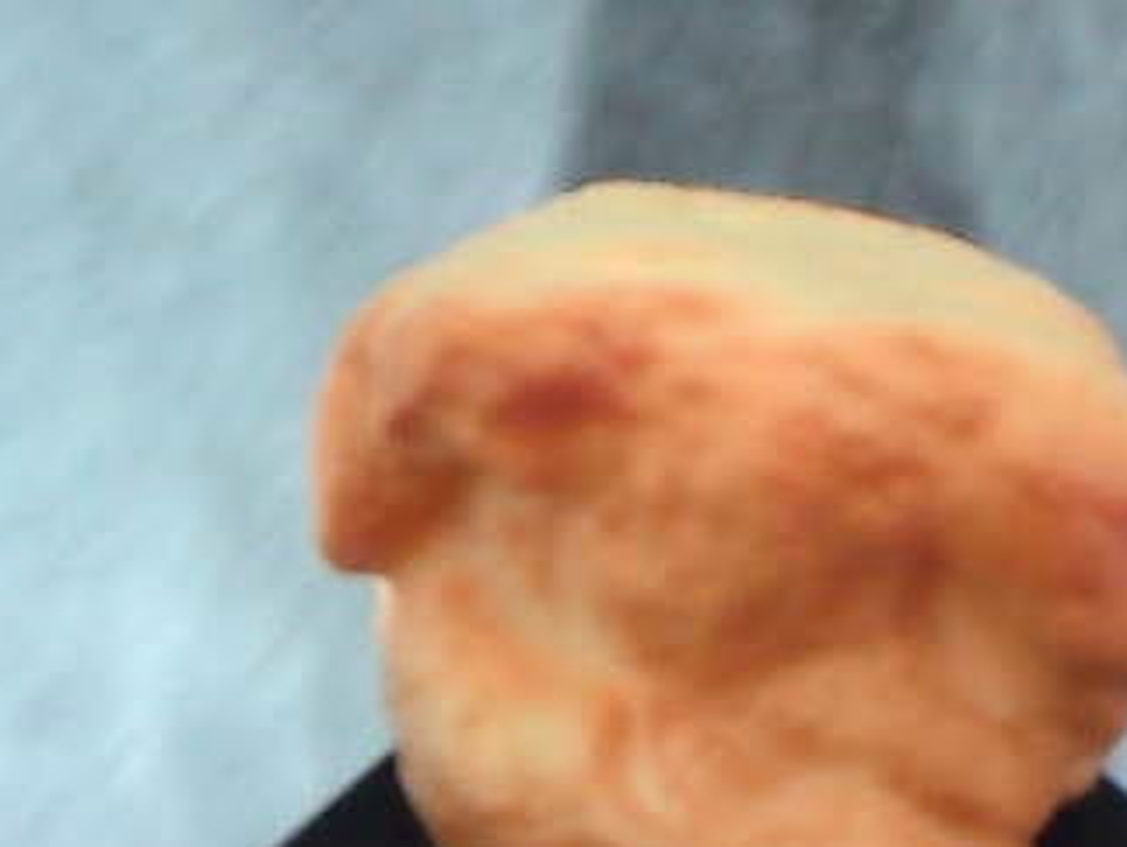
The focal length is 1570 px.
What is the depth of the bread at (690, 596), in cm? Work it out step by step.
Real size ≈ 4.6 cm
Opposite edges: (320, 413), (1079, 789)
Size in the image = √((1079 - 320)² + (789 - 413)²) = 847 px
Distance from the camera = focal length × real size / size in the image = 1570 × 4.6 / 847 = 8.5 cm
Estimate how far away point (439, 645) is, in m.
0.082
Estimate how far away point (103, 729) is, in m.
0.157
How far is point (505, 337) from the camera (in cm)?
8.2
